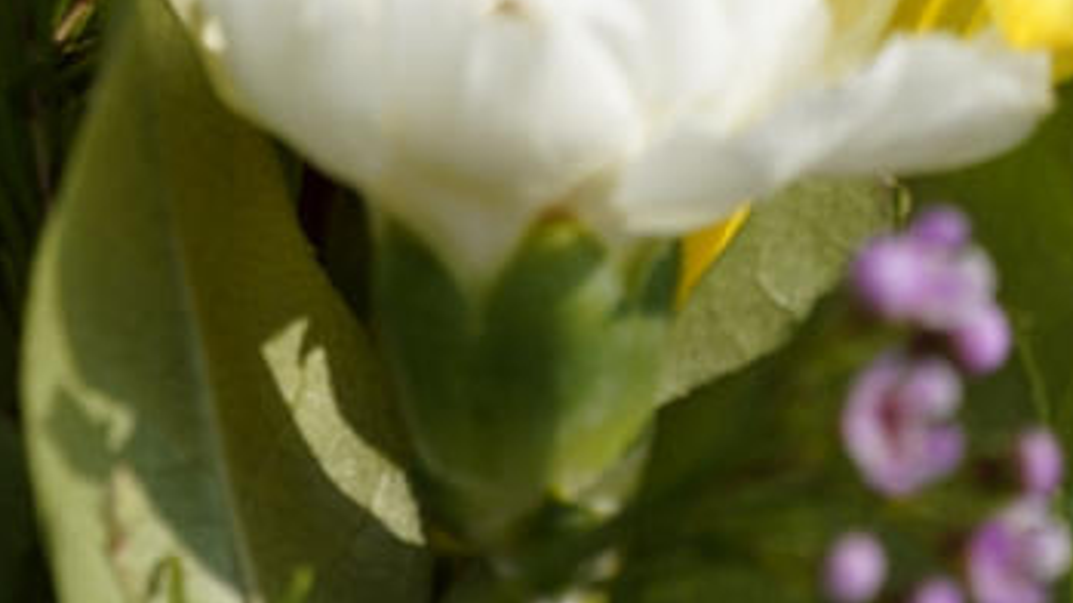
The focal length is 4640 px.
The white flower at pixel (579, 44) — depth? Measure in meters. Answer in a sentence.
The white flower at pixel (579, 44) sits 0.330 meters from the camera.
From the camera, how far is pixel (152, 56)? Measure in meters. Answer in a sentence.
Measured from the camera, pixel (152, 56) is 0.358 meters away.
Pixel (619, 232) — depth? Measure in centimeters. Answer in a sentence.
Pixel (619, 232) has a depth from the camera of 34.5 centimeters.
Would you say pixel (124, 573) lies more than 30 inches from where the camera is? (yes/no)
No.
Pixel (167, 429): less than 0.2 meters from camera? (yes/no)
No.
